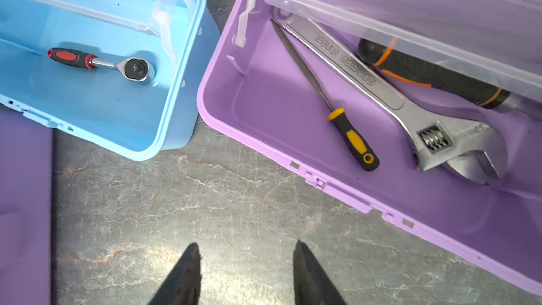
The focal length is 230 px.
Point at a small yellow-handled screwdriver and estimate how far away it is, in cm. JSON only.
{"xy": [363, 154], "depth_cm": 21.2}
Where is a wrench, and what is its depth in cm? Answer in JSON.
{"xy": [461, 144], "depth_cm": 20.3}
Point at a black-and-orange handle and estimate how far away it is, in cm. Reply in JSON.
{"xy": [402, 67], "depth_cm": 20.2}
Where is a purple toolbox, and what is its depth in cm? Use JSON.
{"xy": [501, 225], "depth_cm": 18.9}
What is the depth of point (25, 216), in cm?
25.3
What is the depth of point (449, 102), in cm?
21.4
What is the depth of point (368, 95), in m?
0.225
